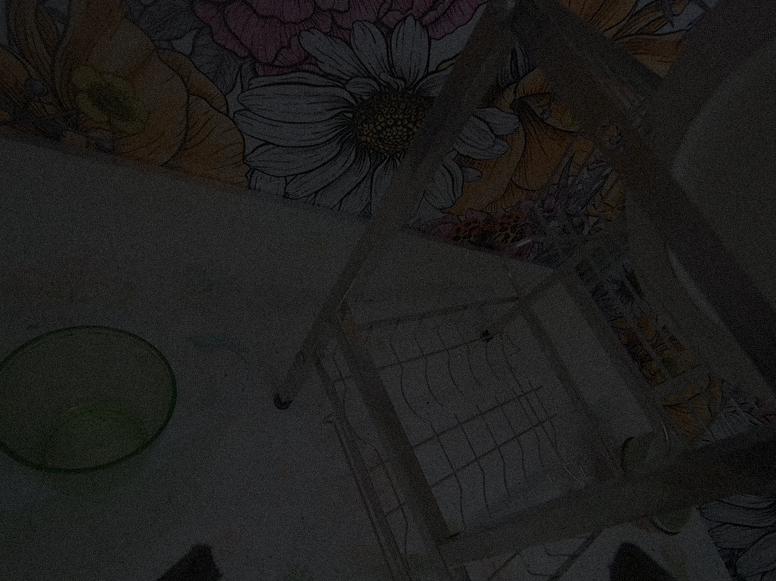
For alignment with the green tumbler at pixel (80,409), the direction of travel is left.
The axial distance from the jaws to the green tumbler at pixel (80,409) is eighteen centimetres.
